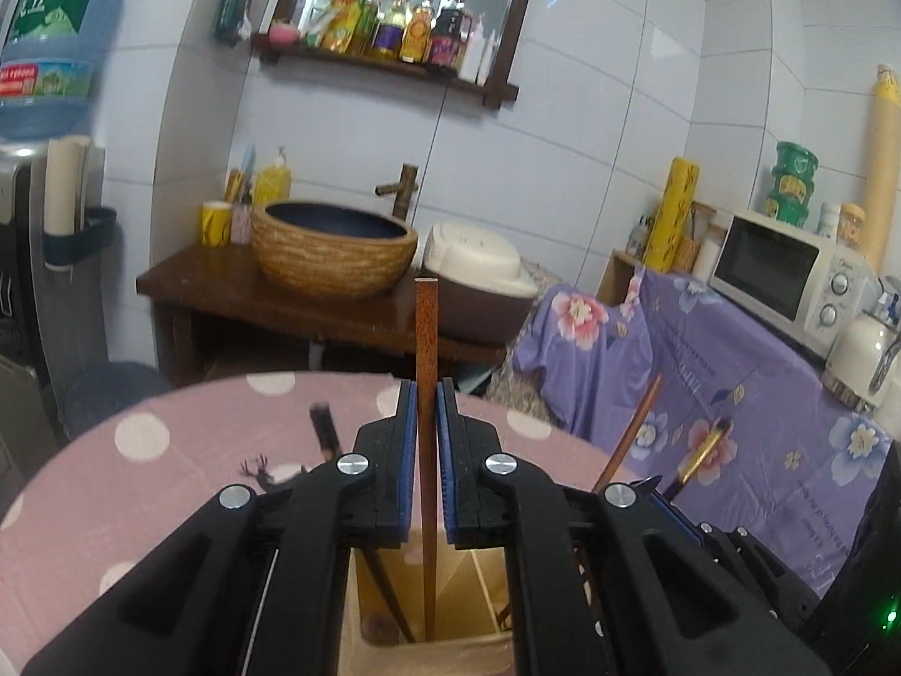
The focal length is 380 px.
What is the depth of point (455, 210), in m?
1.111
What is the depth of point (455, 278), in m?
0.673
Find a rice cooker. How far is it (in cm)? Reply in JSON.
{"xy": [477, 261], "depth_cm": 66.2}
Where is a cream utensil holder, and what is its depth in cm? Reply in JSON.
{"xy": [470, 592], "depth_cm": 16.5}
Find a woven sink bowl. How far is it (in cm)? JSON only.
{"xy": [333, 249], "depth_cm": 68.0}
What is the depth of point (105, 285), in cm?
67.1
